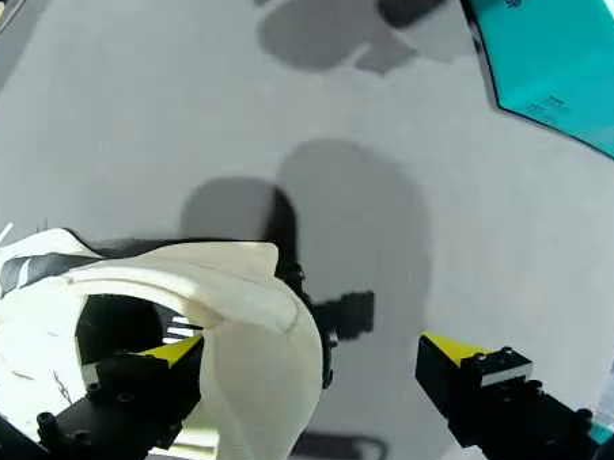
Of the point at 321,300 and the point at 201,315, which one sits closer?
the point at 201,315

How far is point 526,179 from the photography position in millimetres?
193

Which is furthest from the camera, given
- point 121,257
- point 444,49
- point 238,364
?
point 444,49

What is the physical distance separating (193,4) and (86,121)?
0.123 m

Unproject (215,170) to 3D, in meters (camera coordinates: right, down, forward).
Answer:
(-0.056, -0.037, 0.168)

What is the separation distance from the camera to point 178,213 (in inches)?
6.53

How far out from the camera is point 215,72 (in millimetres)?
167

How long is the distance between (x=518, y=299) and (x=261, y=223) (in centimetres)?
21.8

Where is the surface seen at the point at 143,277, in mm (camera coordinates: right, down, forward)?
(-58, 17, 90)

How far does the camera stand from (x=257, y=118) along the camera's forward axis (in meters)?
0.171

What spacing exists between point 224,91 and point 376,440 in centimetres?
28.1

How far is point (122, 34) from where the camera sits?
6.20 inches

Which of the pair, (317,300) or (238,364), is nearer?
(238,364)

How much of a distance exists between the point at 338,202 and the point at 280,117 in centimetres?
6.6

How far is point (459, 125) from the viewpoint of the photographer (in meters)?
0.186

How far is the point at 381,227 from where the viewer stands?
0.588 ft

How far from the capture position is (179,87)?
0.165 meters
